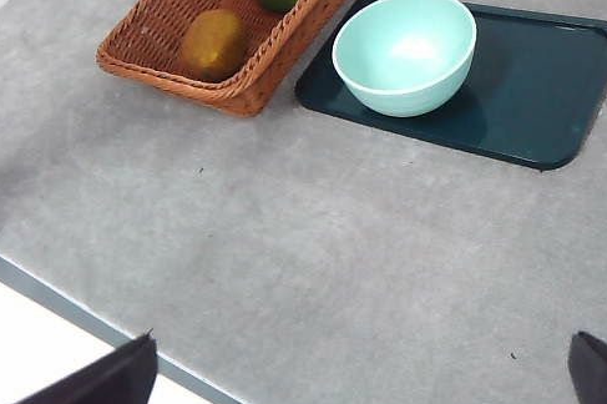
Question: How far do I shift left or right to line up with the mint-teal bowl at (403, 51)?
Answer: About 3.7 centimeters right, I think.

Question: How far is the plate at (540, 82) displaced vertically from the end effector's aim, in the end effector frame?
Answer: Approximately 0.5 centimeters up.

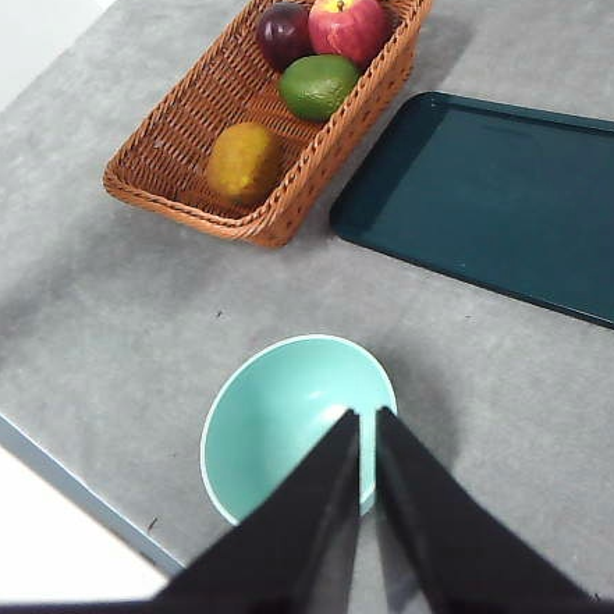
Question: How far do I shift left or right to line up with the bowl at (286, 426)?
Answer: About 5.2 centimeters left, I think.

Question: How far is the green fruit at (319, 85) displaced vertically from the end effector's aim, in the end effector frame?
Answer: Approximately 3.2 centimeters up.

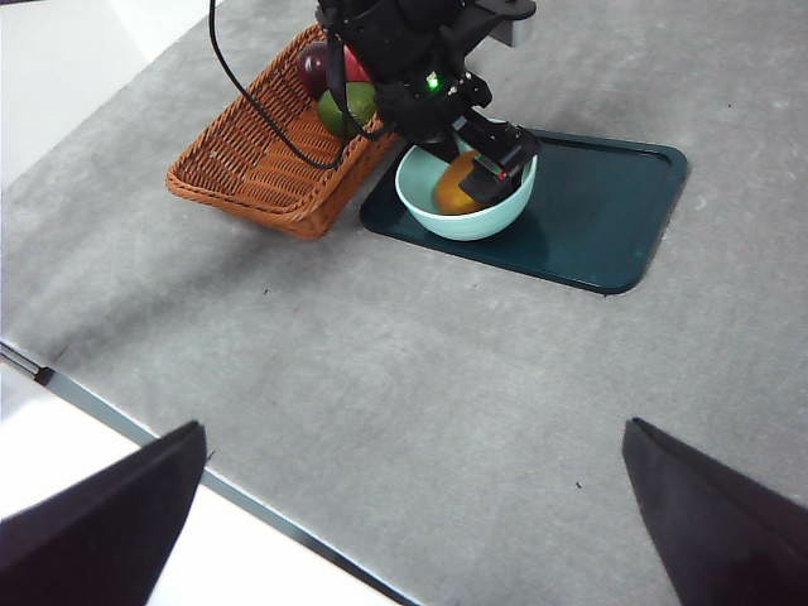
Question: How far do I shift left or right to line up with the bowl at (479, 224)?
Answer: About 5.1 centimeters right, I think.

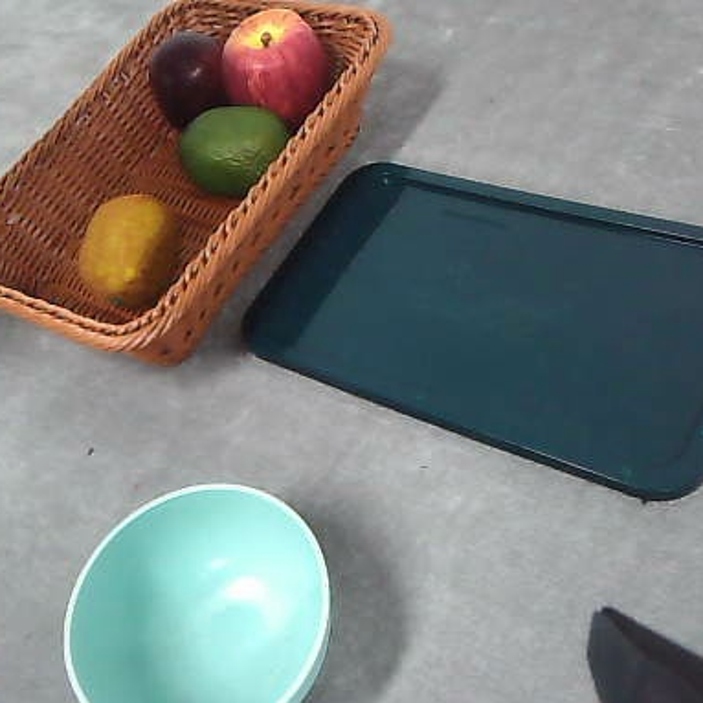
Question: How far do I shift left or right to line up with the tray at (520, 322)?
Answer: About 12.8 centimeters right, I think.

